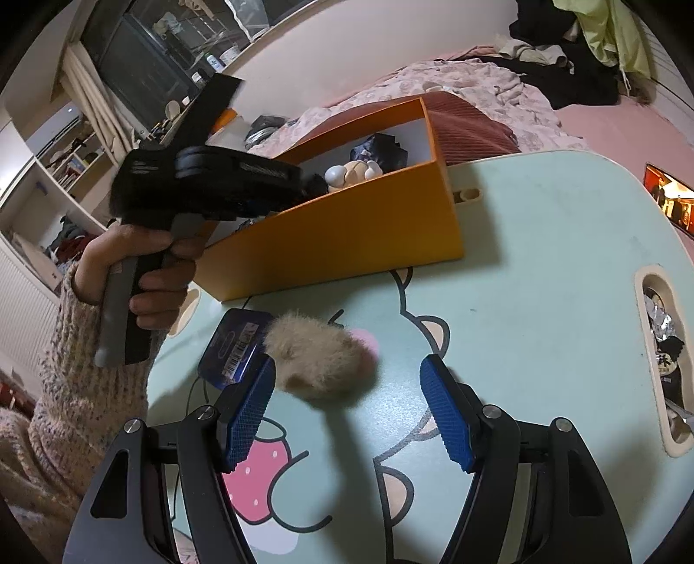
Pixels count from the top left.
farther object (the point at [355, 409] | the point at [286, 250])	point at [286, 250]
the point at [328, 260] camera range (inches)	6.9
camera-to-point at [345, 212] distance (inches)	5.4
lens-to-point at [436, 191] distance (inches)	4.5
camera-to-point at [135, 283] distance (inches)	5.2
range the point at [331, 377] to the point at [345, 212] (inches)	3.3
